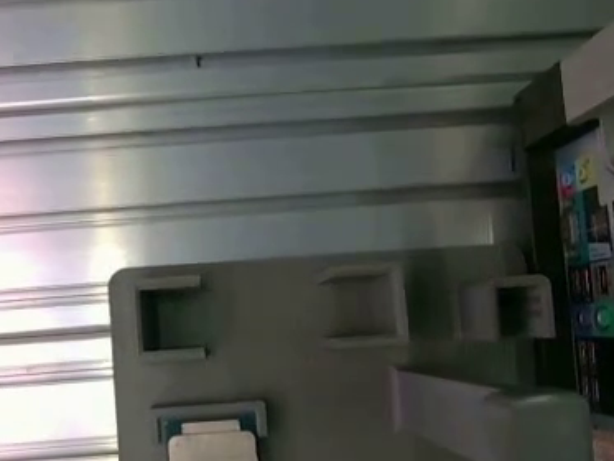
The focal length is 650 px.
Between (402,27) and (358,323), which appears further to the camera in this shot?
(402,27)

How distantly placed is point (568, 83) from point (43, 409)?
0.958 feet

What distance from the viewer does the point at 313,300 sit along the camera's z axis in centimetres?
33.4

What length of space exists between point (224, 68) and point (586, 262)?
205 mm

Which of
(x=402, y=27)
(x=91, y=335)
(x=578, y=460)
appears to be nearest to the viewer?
(x=578, y=460)

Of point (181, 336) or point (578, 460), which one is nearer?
point (578, 460)

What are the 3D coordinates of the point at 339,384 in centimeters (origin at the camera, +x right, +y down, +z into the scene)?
(1.7, 7.8, 33.0)

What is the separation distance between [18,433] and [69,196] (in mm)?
125

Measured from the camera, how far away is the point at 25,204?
32.5cm

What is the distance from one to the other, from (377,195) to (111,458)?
19.5cm

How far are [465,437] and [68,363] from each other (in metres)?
0.196

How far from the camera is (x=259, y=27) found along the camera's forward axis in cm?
35.7

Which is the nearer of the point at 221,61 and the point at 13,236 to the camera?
the point at 13,236

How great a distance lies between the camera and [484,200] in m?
0.361

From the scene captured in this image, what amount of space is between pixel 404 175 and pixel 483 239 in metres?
0.054

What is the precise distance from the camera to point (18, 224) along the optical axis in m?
0.324

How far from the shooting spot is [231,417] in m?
0.309

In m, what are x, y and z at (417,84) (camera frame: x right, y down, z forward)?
(0.057, -0.076, 0.365)

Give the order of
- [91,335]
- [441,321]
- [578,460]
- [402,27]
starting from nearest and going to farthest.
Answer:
[578,460]
[91,335]
[441,321]
[402,27]

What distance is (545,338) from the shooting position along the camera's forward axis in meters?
0.339

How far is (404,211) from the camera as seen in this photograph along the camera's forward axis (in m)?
0.354

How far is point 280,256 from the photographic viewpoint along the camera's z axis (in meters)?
0.340

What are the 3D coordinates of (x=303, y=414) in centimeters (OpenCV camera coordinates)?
(-0.2, 9.3, 32.5)
